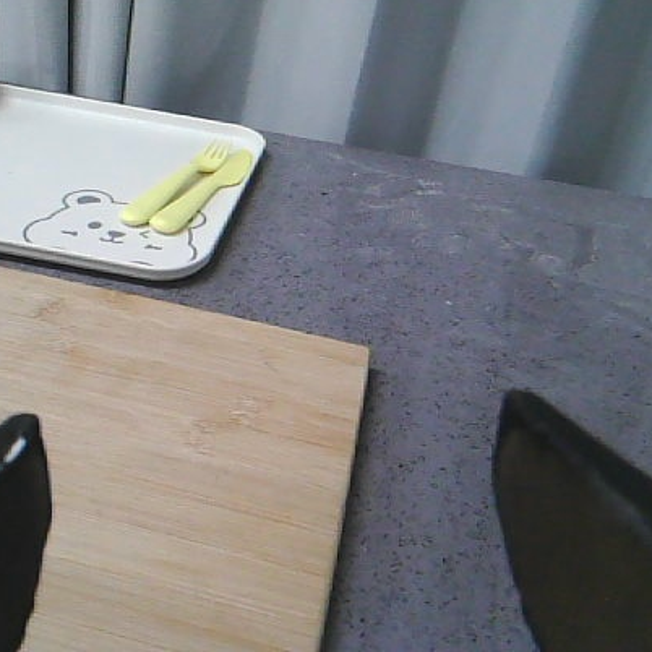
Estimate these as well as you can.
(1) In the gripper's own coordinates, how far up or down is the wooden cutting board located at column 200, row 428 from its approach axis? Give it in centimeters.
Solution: down: 13.3
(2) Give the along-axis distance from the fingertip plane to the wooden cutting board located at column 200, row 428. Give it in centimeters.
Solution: 21.0
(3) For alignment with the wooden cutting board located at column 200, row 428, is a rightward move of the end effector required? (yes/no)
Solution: No.
